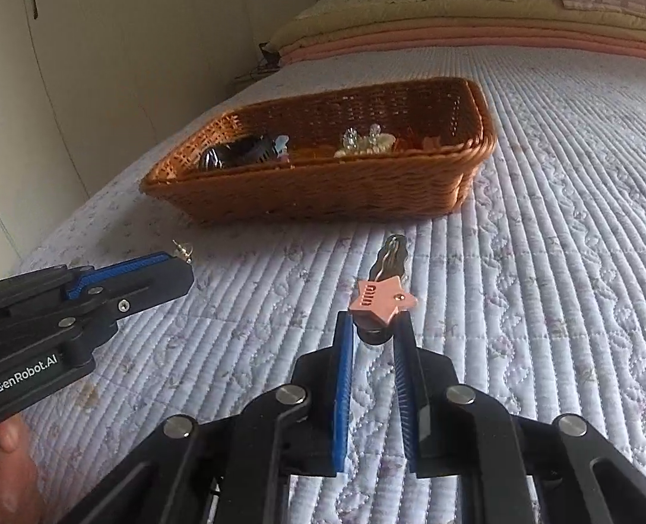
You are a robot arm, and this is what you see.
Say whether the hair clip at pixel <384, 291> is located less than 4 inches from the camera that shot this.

no

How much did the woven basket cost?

Can't tell from the photo.

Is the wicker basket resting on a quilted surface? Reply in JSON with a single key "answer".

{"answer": "yes"}

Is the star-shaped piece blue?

No, the star is a pinkish-orange colour.

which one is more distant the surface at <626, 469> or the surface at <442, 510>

surface at <442, 510>

